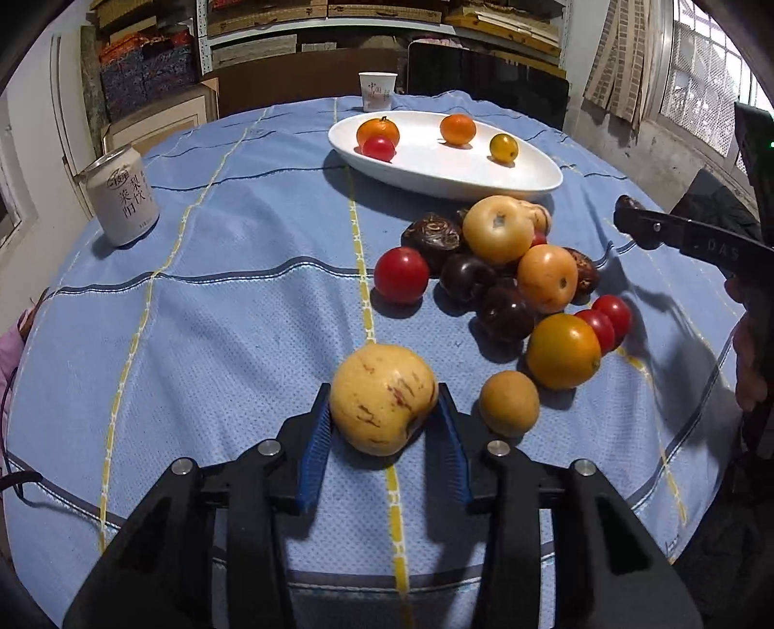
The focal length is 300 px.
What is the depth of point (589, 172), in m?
0.352
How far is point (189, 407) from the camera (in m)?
0.116
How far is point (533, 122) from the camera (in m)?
0.516
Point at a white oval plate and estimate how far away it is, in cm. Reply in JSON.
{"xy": [453, 180], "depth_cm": 19.2}
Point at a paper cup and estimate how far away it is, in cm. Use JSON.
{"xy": [377, 86], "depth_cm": 42.3}
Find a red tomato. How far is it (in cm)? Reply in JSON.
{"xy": [401, 274], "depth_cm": 14.9}
